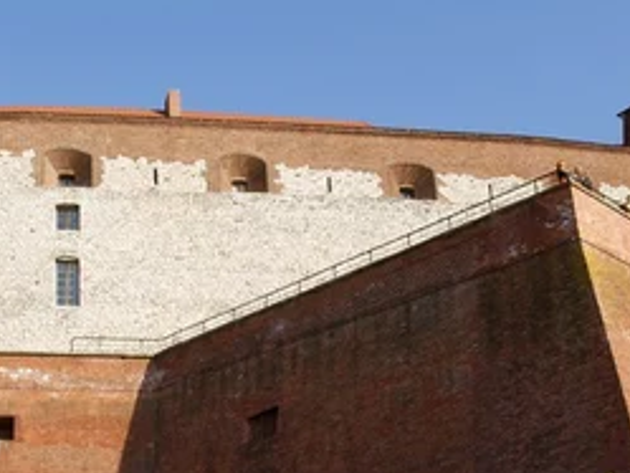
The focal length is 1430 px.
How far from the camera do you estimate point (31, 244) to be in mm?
36390

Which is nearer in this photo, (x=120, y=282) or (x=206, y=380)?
(x=206, y=380)

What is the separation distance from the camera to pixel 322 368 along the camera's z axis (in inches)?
992

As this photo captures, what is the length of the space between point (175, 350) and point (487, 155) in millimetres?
15356

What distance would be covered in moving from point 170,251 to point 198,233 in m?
0.93

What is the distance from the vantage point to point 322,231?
38376 millimetres

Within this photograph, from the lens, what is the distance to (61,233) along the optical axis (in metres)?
36.7

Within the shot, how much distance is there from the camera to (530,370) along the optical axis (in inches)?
847

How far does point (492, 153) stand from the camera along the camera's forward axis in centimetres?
4096

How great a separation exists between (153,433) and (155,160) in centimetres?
1265

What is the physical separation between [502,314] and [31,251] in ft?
56.5

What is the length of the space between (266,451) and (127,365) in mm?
4265

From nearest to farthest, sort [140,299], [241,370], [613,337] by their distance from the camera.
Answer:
[613,337]
[241,370]
[140,299]

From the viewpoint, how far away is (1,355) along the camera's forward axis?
27.1 m

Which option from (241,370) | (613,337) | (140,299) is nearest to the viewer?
(613,337)

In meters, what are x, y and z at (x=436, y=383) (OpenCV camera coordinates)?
(1.91, 2.32, 22.81)

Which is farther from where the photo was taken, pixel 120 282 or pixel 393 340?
pixel 120 282

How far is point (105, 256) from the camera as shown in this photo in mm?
36573

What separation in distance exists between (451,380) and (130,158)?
1813 cm

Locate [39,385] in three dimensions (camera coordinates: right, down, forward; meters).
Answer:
(-5.33, 2.89, 27.26)

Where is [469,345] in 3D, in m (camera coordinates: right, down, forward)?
(2.39, 1.71, 22.65)

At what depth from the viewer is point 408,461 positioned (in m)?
22.6
